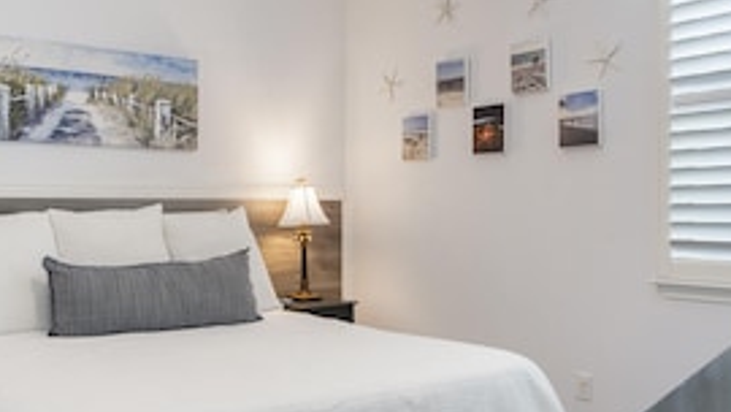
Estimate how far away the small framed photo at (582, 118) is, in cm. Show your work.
Edge pixels: (579, 90), (579, 148)
Physical span ≈ 24.7 cm
Span in the image = 148 - 90 = 58 px
Focal length ≈ 810 px
Distance = focal length * physical span / span in the image = 810 * 24.7 / 58 = 344.9 cm
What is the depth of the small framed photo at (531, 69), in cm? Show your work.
Edge pixels: (529, 44), (529, 94)
Physical span ≈ 22.7 cm
Span in the image = 94 - 44 = 50 px
Distance = focal length * physical span / span in the image = 810 * 22.7 / 50 = 367.7 cm
